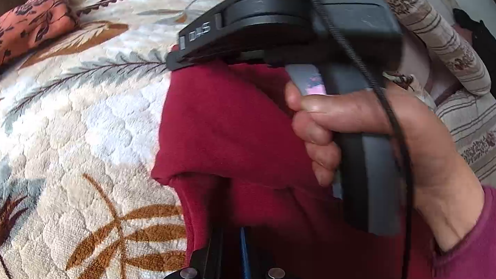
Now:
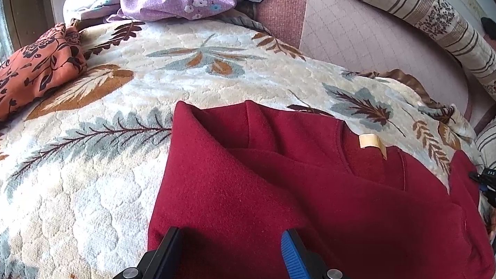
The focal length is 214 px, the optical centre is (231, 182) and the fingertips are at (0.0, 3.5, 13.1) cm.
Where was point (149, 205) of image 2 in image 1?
[158, 112]
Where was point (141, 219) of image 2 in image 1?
[153, 122]
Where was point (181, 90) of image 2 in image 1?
[174, 37]
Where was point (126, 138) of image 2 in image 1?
[131, 69]
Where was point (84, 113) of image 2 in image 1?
[84, 55]
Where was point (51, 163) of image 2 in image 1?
[56, 92]
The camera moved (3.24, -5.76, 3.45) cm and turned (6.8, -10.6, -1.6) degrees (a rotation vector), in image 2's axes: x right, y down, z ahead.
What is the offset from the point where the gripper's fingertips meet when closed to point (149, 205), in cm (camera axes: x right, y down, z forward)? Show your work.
Match in image 1: (158, 112)
Lens distortion: too large to triangulate
Depth ~ 15.0 cm
Right of the camera ~ -6.0 cm
Down from the camera ~ 1.7 cm
Offset = (right, down, depth) - fingertips = (-6.0, 1.7, 15.0) - (0.0, 3.5, 13.1) = (-6.0, -1.8, 1.9) cm
Is that point where the fingertips would close? no
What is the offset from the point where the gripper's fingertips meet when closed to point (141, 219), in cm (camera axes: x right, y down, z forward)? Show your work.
Match in image 1: (153, 122)
Lens distortion: too large to triangulate
Depth ~ 14.3 cm
Right of the camera ~ -6.4 cm
Down from the camera ~ 2.7 cm
Offset = (right, down, depth) - fingertips = (-6.4, 2.7, 14.3) - (0.0, 3.5, 13.1) = (-6.4, -0.8, 1.2) cm
Is that point where the fingertips would close? no
